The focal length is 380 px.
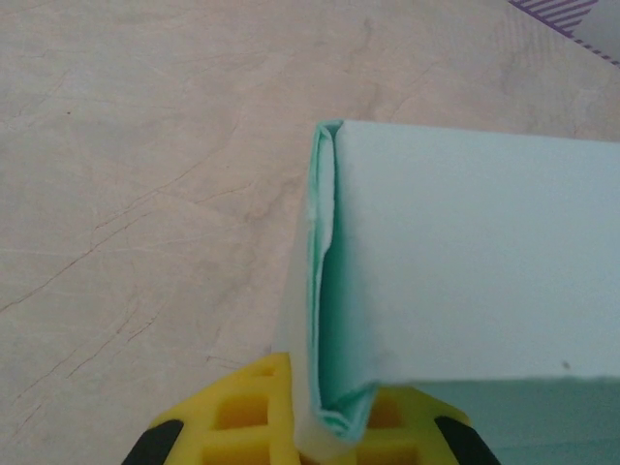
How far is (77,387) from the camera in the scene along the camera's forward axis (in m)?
0.11

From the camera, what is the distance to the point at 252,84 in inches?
8.82

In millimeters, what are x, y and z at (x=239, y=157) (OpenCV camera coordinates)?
(-32, -38, 187)

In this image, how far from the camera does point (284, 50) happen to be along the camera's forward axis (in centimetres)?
25.5

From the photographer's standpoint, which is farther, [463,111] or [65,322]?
[463,111]

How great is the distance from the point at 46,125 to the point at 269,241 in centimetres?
11.3

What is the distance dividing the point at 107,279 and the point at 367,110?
0.18 meters

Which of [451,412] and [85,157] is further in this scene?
[85,157]

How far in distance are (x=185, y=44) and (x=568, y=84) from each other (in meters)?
0.34

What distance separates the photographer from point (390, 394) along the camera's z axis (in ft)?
0.23

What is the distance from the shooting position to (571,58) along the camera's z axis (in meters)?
0.39

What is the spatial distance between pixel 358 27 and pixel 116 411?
12.11 inches

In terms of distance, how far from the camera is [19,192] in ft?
0.48

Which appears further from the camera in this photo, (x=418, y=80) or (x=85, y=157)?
(x=418, y=80)

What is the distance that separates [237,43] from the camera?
246 mm

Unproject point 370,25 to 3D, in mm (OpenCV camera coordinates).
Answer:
(55, -172, 312)

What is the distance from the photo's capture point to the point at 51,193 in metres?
0.15
